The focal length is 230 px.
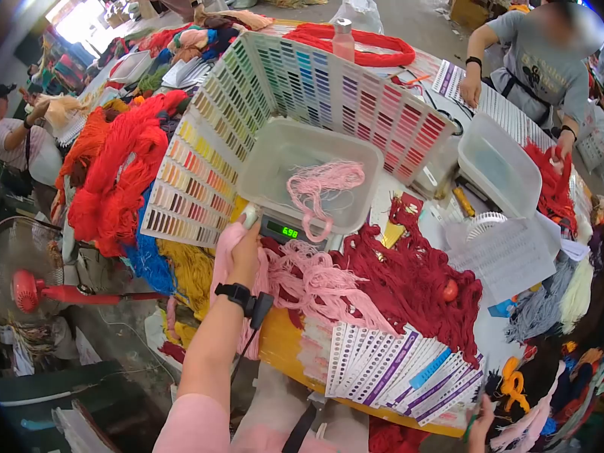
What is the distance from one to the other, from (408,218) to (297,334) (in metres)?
0.396

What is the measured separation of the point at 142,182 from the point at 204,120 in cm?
27.7

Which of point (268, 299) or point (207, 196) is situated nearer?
point (268, 299)

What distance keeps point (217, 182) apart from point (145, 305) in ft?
3.922

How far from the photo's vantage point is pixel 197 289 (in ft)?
1.807

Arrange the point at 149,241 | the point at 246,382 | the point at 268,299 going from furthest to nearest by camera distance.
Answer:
1. the point at 246,382
2. the point at 149,241
3. the point at 268,299

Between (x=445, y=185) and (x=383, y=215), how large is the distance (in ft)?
0.662

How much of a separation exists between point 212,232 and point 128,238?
280 mm

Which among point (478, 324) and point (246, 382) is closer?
point (478, 324)

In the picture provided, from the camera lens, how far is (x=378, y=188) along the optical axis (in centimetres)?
55.1

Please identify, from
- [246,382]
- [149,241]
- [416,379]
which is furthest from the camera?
[246,382]

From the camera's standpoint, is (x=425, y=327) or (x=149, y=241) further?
(x=149, y=241)

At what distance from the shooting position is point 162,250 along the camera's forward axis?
55.0 cm

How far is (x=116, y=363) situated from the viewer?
1090 millimetres

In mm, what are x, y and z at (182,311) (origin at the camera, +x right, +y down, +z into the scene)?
(-619, 437, 1027)

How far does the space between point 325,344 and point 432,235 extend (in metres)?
0.385

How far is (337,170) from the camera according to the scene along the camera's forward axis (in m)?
0.512

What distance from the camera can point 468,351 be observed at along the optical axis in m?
0.429

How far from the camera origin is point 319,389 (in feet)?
1.639

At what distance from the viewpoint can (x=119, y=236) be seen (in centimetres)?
51.1

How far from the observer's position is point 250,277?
410 mm

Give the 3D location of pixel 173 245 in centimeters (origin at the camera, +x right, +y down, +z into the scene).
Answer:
(-33.8, 5.1, 54.5)

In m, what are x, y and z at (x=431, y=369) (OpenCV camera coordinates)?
(0.337, 0.376, 0.456)
